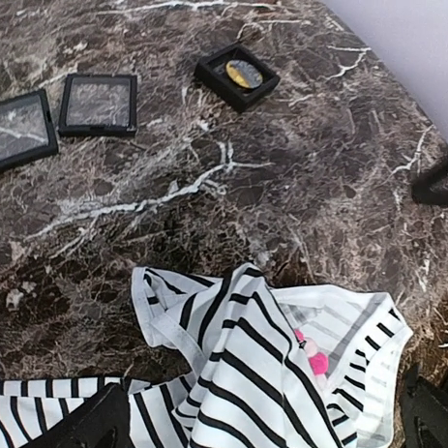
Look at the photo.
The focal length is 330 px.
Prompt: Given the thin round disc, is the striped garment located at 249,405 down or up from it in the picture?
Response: down

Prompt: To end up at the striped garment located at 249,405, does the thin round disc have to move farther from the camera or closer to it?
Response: closer

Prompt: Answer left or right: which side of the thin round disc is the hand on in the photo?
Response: right

